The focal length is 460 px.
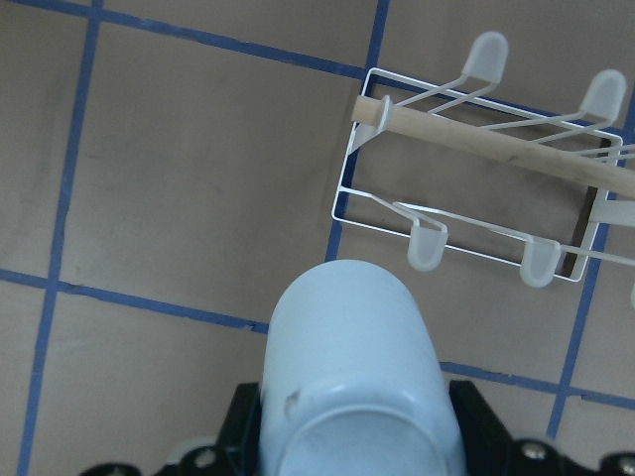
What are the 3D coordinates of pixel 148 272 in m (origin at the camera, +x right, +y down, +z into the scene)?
(-0.152, 0.030, 0.411)

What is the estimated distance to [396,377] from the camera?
124mm

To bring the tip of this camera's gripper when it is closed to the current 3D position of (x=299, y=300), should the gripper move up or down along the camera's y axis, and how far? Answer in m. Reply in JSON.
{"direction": "up", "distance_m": 0.034}

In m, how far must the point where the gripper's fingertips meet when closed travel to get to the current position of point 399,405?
0.04

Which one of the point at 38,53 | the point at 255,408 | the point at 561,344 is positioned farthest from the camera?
the point at 561,344

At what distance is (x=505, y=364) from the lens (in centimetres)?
42.5

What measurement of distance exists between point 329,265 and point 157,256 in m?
0.26

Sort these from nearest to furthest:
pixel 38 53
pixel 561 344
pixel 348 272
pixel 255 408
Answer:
pixel 255 408 < pixel 348 272 < pixel 38 53 < pixel 561 344

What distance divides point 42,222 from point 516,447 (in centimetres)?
42.0

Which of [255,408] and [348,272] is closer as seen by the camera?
[255,408]

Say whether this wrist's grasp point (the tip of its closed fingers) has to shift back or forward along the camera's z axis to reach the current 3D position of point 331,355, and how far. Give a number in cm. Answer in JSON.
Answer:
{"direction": "back", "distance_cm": 2.8}

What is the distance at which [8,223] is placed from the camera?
1.329ft

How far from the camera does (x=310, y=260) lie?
0.41 metres

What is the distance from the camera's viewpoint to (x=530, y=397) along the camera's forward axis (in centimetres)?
42.7

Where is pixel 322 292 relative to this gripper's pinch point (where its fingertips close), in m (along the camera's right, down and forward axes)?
(-0.010, -0.037, 0.013)

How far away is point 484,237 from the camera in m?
0.41

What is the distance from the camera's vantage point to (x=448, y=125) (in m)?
0.23

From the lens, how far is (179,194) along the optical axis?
405 mm

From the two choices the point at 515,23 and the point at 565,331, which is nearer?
the point at 515,23

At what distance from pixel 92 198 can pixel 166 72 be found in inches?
5.00

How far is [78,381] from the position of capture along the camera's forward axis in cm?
41.9

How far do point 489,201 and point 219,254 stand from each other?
244mm

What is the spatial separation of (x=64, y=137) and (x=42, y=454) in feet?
0.96

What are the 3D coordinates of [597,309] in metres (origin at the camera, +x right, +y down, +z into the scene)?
(0.254, 0.066, 0.420)

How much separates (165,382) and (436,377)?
34.4 centimetres

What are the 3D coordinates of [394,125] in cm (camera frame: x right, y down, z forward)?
(3.7, -5.6, 23.0)

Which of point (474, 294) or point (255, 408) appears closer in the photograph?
point (255, 408)
